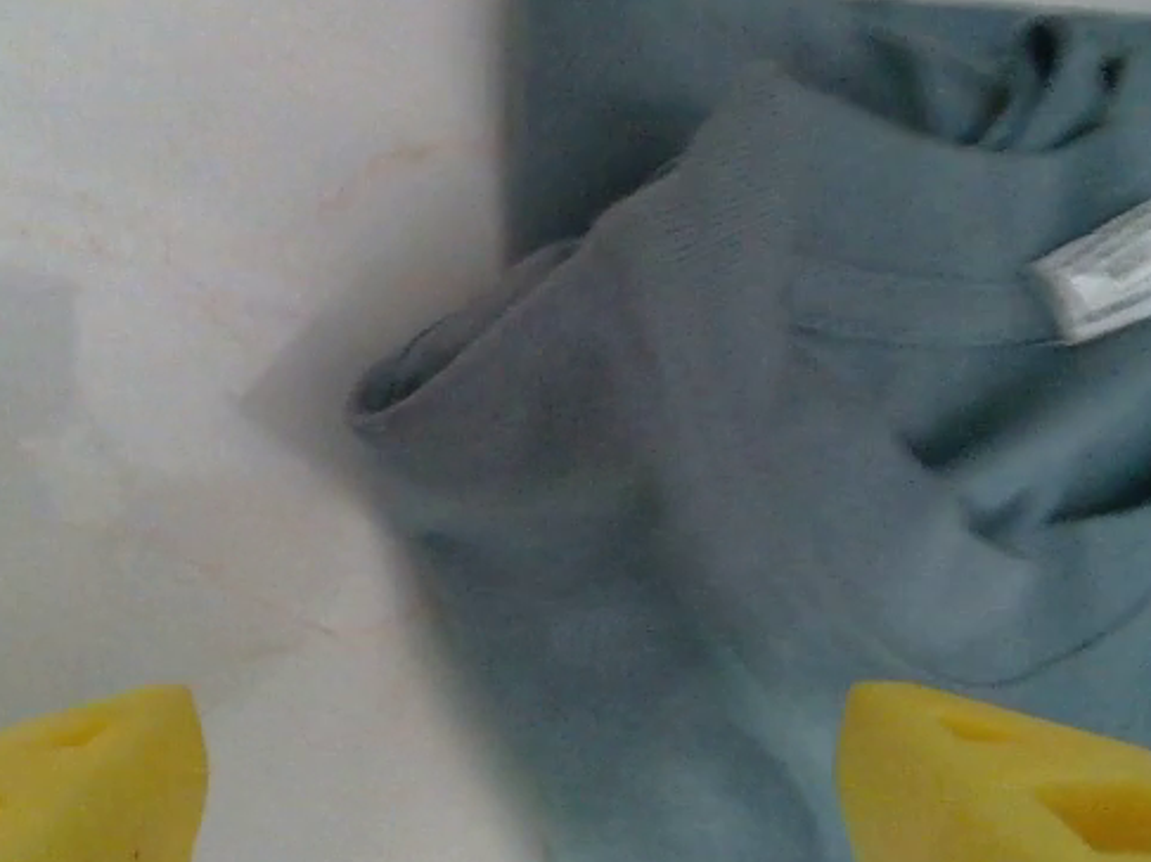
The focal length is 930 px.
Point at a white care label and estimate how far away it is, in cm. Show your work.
Location: (1145, 266)
Opposite edges: (1110, 224), (1148, 318)
Apparent size = sqrt((1148 - 1110)^2 + (318 - 224)^2) = 101 px
Physical size ≈ 1.7 cm
Depth = focal length * physical size / apparent size = 930 * 1.7 / 101 = 15.7 cm
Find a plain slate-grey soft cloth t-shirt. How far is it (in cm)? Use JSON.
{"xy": [766, 444], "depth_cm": 12.6}
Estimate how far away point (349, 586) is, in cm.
14.0
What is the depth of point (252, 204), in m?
0.131
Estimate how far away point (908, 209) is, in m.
0.143
